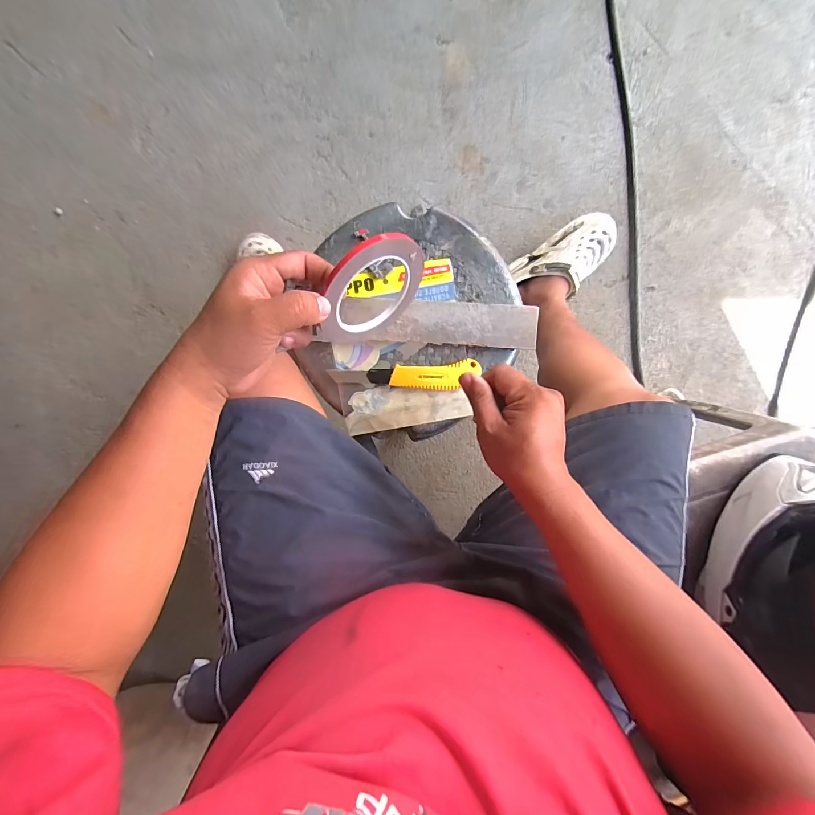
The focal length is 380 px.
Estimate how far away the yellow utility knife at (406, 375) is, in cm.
51.2
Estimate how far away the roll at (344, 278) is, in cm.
34.8
